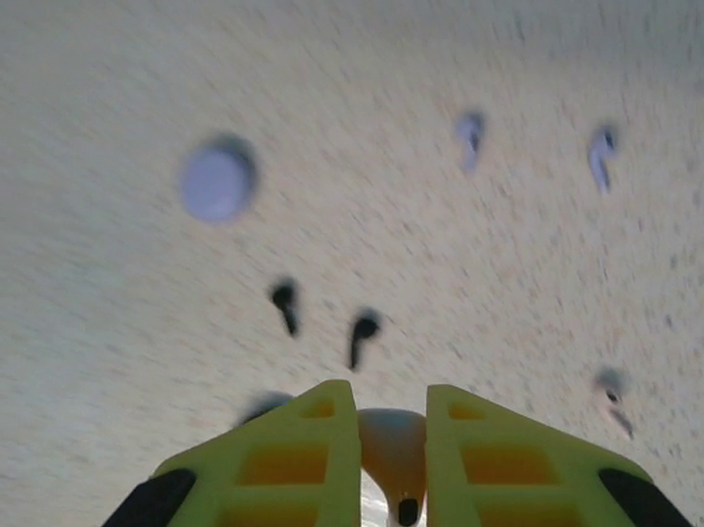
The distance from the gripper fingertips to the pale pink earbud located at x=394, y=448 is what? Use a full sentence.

From the fingertips, the distance to the pale pink earbud located at x=394, y=448 comes to 7 millimetres.

